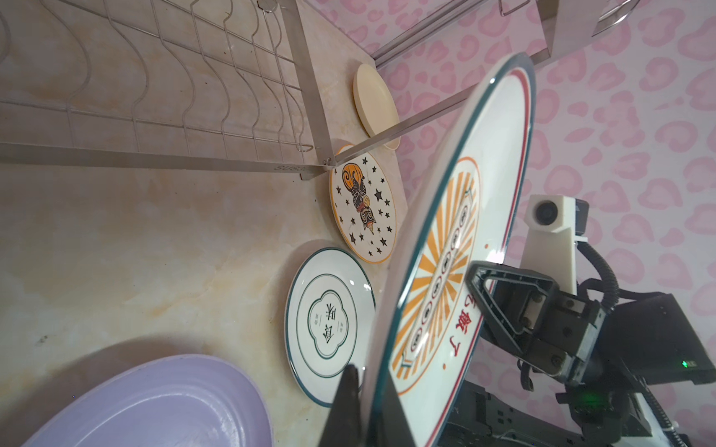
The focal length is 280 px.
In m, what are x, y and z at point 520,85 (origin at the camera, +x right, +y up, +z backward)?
(0.079, 0.063, -0.133)

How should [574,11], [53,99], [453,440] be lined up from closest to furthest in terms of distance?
[574,11], [53,99], [453,440]

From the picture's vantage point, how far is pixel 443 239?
0.454ft

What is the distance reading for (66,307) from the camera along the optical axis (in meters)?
0.207

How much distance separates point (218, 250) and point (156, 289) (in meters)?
0.067

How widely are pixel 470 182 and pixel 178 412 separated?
28.7cm

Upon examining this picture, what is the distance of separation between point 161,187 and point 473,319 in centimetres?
30.4

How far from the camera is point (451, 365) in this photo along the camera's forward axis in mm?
201

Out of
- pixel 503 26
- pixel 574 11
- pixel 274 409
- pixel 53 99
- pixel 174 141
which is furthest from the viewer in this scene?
pixel 503 26

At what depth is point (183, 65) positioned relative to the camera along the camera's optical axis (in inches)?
12.29

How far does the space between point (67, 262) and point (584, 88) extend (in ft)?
2.815

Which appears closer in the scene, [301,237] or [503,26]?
[301,237]

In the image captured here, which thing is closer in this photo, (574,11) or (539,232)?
(574,11)

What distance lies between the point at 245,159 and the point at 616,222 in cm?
73.1

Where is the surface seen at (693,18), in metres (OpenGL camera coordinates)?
(0.622, 0.355, -0.503)

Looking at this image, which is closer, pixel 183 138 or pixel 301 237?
pixel 183 138

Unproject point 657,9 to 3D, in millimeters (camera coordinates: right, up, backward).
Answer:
(579, 387, -526)

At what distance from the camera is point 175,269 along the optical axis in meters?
0.270

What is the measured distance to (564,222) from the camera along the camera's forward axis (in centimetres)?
23.8

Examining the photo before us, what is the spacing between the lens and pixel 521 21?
25.36 inches

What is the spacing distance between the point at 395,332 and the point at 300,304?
0.325m

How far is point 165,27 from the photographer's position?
309 mm

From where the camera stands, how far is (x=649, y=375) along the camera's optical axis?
0.756ft
